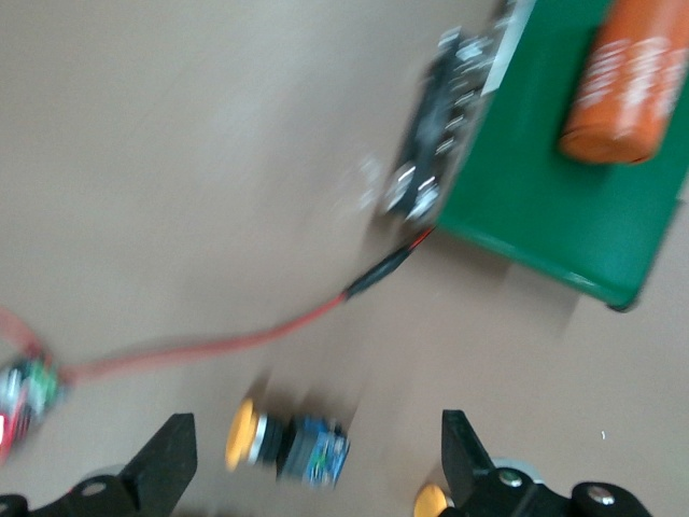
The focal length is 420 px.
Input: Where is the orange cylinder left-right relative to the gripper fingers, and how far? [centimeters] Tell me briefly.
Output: Looks like 16.4 centimeters right.
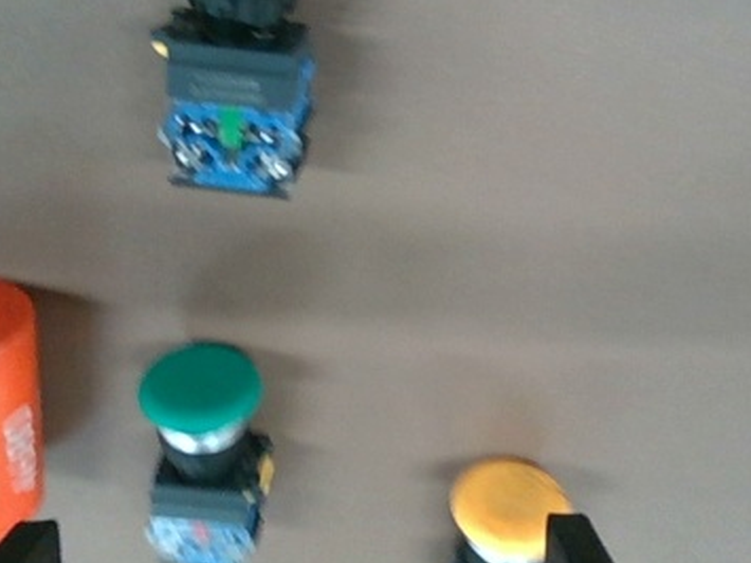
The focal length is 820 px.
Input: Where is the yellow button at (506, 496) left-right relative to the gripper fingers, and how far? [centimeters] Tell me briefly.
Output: Looks like 5.9 centimeters right.
